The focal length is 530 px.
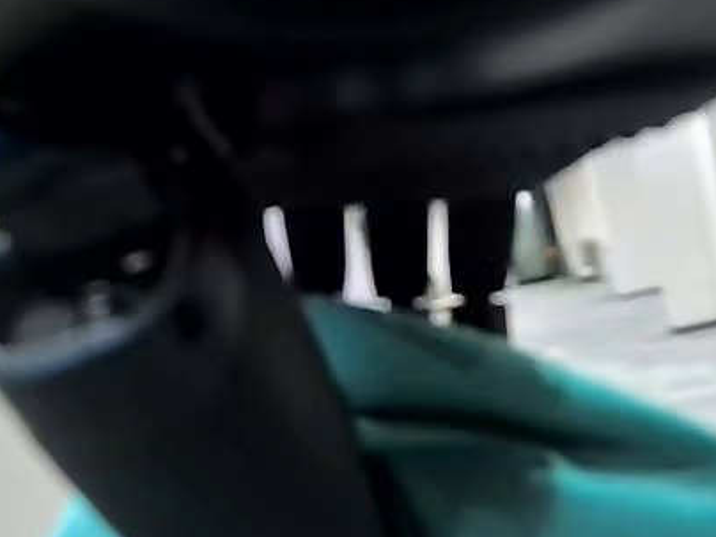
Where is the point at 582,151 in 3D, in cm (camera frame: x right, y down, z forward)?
(3.2, -1.7, 7.6)

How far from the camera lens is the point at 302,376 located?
0.075 metres

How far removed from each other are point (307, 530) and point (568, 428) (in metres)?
0.053

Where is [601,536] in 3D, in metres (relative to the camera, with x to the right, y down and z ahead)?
(0.041, 0.046, 0.086)

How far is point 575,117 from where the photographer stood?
0.220ft

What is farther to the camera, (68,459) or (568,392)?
(568,392)

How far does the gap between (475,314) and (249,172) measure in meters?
0.091

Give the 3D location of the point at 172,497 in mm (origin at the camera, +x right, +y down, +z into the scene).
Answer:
(-25, 31, 73)

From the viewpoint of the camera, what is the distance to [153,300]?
0.068 meters

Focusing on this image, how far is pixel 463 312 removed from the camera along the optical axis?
0.145m

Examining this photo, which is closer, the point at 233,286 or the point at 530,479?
the point at 233,286

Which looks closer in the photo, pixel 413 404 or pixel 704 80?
pixel 704 80

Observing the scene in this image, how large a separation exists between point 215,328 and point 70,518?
5.8cm

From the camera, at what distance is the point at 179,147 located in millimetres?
70

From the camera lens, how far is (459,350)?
10.1 cm

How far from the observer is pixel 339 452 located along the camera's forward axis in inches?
3.12

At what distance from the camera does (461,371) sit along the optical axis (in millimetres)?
99

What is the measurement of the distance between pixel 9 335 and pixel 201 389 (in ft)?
0.091

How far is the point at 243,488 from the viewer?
0.073 meters
